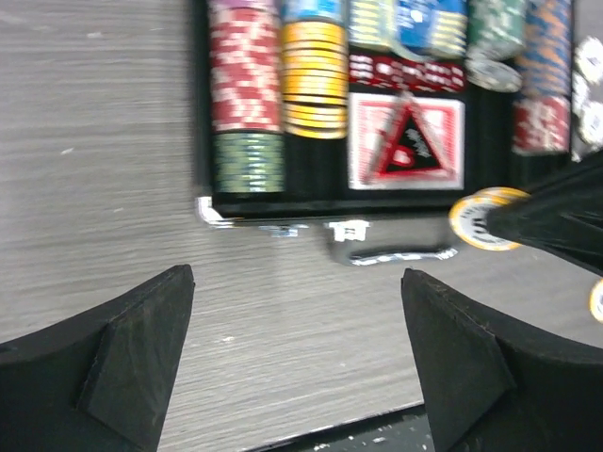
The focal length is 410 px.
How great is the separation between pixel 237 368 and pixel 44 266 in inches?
5.54

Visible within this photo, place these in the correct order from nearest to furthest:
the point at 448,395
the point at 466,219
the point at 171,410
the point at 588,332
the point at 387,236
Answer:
1. the point at 448,395
2. the point at 466,219
3. the point at 171,410
4. the point at 387,236
5. the point at 588,332

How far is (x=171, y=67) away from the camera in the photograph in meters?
0.263

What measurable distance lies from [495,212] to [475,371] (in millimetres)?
141

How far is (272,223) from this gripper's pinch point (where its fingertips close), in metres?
0.106

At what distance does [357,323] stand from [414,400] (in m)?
0.088

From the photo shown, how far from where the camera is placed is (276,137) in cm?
24.5

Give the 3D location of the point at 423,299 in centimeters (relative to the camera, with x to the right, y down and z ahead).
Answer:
(3.6, 2.2, 12.1)

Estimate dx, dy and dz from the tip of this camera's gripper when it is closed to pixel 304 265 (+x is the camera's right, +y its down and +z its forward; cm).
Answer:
(0.5, 1.0, 15.0)

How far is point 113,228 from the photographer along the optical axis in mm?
257

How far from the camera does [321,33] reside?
245 mm

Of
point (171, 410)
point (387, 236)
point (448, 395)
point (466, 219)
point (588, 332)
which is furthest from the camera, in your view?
point (588, 332)

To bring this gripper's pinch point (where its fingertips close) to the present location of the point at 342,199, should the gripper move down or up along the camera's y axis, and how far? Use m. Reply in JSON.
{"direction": "up", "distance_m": 0.037}

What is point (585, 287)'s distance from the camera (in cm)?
39.0

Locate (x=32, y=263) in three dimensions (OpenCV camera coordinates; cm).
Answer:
(-16.2, 2.3, 24.4)

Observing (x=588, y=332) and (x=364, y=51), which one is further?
(x=588, y=332)

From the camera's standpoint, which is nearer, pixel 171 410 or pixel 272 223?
pixel 272 223

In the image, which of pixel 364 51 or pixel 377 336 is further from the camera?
pixel 377 336

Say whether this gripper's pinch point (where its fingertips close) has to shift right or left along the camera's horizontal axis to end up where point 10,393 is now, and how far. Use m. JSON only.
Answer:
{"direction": "left", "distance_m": 0.038}

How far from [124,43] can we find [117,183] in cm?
8.8

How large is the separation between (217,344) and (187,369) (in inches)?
0.99

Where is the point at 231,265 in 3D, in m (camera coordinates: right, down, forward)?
(-0.048, 0.027, 0.282)

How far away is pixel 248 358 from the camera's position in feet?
0.947

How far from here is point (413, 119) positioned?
28.4 cm

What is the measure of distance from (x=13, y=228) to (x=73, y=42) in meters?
0.117

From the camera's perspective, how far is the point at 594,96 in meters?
0.380

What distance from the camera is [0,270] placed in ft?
0.784
